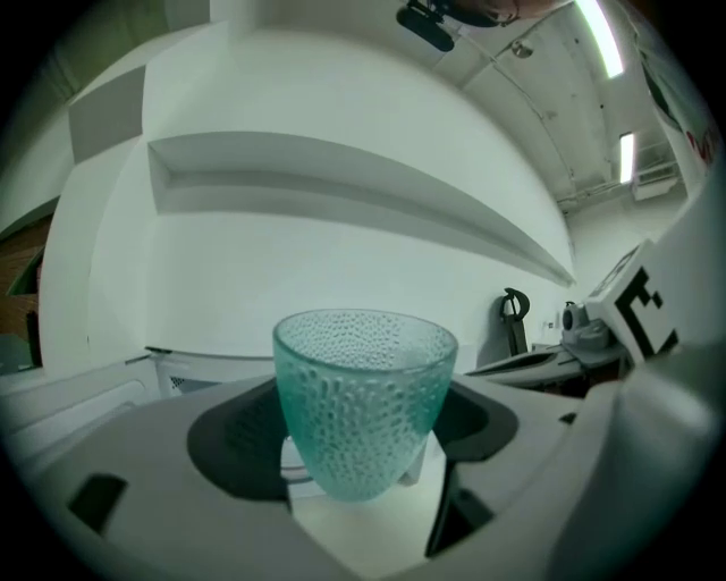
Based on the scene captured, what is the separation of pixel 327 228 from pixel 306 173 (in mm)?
198

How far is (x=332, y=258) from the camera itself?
49.4 cm

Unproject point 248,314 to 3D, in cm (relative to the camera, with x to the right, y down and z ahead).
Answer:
(-29.9, 6.5, 39.6)

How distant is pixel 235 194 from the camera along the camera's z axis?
0.396m

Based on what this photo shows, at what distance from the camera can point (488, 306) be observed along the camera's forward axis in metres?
0.766

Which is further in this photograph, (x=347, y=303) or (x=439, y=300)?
(x=439, y=300)

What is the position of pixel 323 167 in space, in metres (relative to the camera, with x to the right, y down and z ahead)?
(-0.119, -0.370, 0.443)

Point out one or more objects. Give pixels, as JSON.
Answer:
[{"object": "cup", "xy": [363, 397]}]

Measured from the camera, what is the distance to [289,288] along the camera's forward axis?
0.442m

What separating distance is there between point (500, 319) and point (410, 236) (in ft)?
2.418

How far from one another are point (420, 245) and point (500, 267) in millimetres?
645

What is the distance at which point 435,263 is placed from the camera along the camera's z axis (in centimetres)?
64.2

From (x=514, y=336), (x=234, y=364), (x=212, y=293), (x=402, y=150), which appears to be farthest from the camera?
(x=514, y=336)

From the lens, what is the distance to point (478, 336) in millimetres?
718

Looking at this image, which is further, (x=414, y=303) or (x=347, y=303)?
(x=414, y=303)

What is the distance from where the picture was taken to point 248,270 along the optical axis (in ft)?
1.328

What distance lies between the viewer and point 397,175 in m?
0.478

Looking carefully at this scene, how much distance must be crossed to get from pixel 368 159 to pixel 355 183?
117 mm
